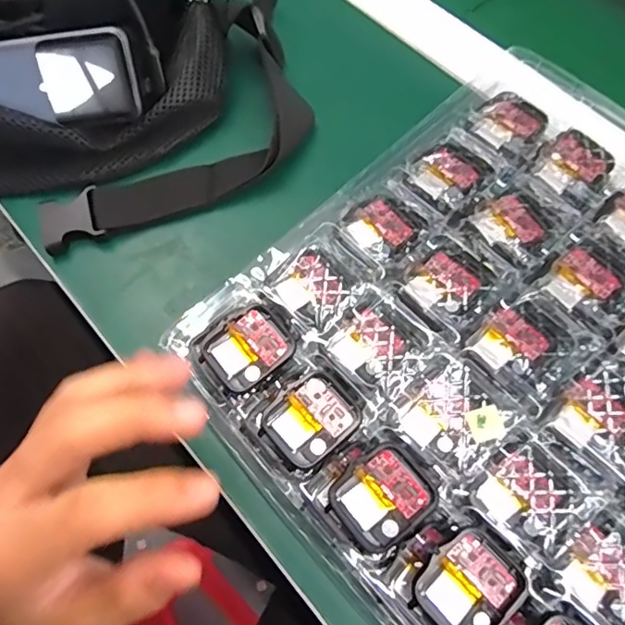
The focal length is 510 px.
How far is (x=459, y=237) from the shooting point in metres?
0.298

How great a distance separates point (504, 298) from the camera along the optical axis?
0.931 ft

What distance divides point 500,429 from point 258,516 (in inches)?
5.21

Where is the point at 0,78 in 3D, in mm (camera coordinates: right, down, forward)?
(-201, -151, 319)

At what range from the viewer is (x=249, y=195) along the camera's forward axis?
343 millimetres

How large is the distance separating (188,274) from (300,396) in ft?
0.389

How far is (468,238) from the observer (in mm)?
298

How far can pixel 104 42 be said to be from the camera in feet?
1.035

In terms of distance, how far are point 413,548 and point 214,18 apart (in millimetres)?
351

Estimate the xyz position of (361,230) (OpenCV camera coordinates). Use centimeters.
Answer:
(2.8, -4.8, 31.1)

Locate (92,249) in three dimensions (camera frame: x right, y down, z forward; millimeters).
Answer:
(-145, -41, 329)

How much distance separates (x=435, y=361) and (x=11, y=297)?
32.7 cm

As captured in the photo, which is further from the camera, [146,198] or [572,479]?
[146,198]

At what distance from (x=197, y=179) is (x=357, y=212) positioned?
111 mm

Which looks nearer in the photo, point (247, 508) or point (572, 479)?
point (572, 479)

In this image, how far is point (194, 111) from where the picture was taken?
1.143ft

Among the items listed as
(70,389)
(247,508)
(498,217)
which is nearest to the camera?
(70,389)

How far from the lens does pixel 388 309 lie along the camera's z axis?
0.282 m

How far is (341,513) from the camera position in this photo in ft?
0.794

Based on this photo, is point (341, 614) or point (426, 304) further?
point (426, 304)

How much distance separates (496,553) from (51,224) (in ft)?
1.029

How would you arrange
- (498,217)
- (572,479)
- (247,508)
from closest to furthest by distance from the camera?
(572,479), (247,508), (498,217)

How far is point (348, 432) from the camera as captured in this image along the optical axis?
250 mm
